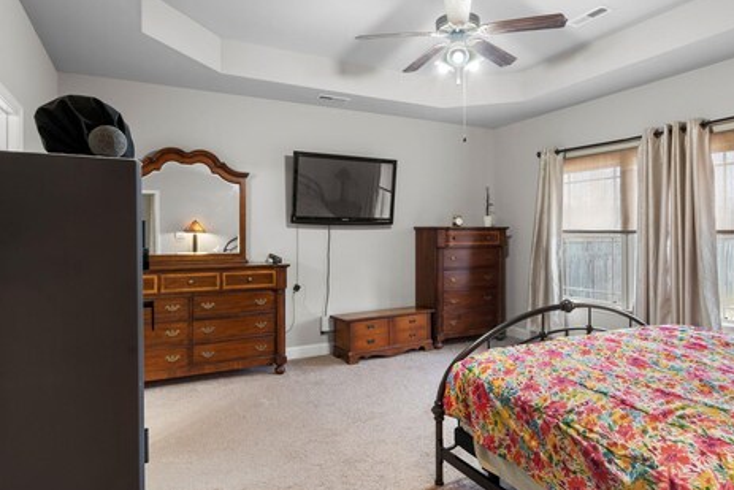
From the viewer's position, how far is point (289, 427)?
3274 millimetres

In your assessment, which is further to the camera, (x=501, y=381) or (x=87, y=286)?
(x=501, y=381)

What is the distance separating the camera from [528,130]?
5.46 m

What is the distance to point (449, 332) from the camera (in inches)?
207

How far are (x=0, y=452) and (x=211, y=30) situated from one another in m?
3.38

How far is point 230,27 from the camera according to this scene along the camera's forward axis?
12.4 feet

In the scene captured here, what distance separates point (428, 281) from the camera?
17.4ft

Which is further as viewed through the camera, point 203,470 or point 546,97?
point 546,97

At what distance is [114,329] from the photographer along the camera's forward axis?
1346mm

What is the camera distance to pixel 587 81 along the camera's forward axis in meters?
4.10

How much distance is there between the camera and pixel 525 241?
5.52 meters

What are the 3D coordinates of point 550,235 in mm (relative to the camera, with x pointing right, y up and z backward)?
(1906, 101, -4996)

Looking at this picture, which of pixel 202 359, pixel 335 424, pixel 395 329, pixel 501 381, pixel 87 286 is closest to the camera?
pixel 87 286

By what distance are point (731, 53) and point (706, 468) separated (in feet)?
11.1

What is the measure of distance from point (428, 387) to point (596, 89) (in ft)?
9.91

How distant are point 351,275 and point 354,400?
1688 millimetres

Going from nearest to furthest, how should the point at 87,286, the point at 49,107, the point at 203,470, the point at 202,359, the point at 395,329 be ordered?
the point at 87,286
the point at 49,107
the point at 203,470
the point at 202,359
the point at 395,329

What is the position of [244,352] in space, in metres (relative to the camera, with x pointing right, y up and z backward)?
(-1.03, -0.91, -4.28)

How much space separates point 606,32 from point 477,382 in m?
3.13

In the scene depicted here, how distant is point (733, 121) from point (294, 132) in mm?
3730

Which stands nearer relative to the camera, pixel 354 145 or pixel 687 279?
pixel 687 279

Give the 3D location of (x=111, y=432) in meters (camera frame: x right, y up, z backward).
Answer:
(-0.66, -0.49, -1.34)

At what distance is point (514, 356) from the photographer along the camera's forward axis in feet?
7.66
